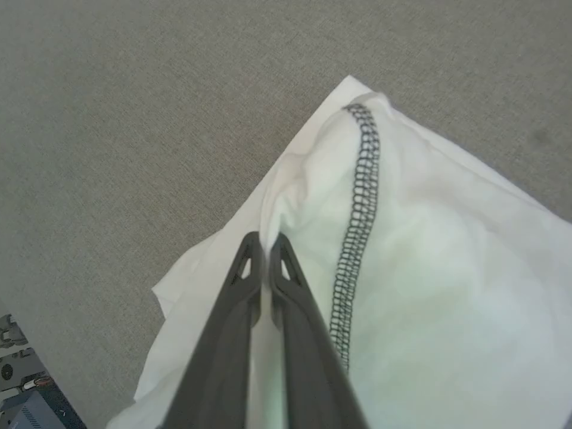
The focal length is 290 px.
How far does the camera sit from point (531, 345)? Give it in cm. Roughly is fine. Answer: It's about 16 cm away.
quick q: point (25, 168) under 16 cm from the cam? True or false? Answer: False.
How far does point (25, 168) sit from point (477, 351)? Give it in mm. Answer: 330 mm
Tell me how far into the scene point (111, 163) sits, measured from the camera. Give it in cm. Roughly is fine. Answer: That's 20 cm.
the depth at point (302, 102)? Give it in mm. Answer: It's about 196 mm away.
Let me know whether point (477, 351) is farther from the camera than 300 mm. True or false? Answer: False.
